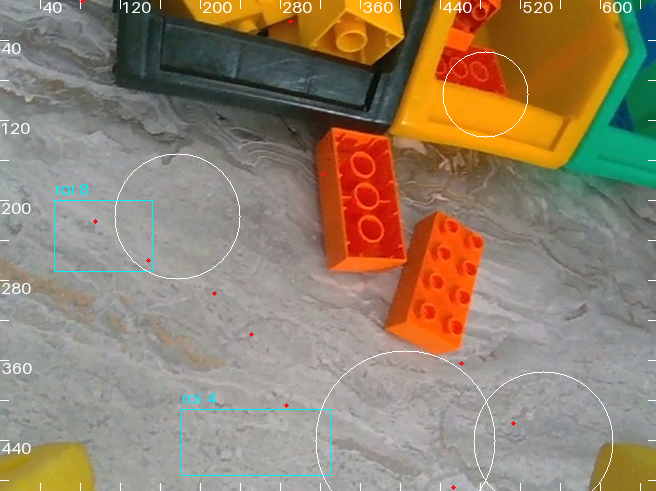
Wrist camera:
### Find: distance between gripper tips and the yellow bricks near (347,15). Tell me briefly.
About 18.2 centimeters straight-line.

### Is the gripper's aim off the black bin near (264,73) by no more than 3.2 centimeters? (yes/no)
no

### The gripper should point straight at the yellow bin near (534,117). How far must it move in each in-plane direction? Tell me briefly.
Go 10.3 centimeters right and 3.7 centimeters up.

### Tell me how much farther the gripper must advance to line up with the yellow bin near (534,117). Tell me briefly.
Still 21.0 centimeters.

